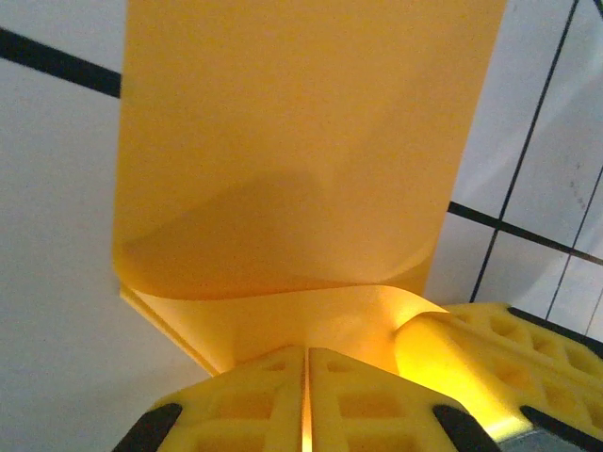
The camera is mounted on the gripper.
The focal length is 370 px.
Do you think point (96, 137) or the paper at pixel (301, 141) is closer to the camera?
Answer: point (96, 137)
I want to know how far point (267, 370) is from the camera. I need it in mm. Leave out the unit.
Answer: 77
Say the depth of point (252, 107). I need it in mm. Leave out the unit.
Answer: 76
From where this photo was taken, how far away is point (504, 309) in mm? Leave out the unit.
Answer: 132
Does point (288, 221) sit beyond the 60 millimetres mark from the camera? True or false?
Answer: true
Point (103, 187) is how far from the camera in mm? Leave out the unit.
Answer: 64
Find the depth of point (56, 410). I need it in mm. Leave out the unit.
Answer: 69
